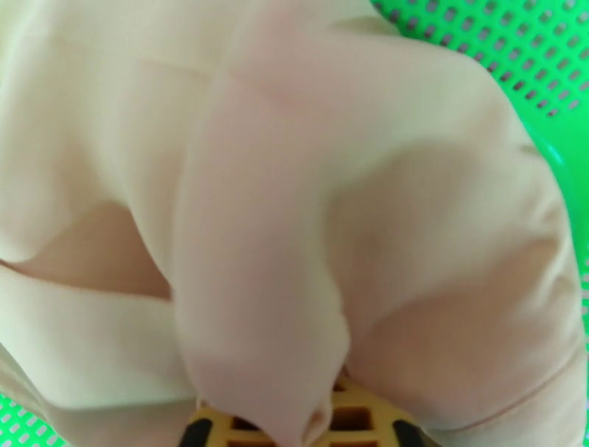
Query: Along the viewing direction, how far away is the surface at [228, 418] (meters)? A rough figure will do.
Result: 0.06 meters.
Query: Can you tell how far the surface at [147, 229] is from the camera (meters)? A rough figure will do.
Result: 0.10 meters.
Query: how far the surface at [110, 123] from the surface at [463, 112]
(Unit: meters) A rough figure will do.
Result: 0.14 meters.
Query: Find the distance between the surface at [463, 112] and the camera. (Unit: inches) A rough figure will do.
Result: 3 inches.
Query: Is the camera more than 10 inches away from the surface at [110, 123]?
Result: No.
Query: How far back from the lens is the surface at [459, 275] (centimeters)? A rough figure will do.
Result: 9 centimeters.
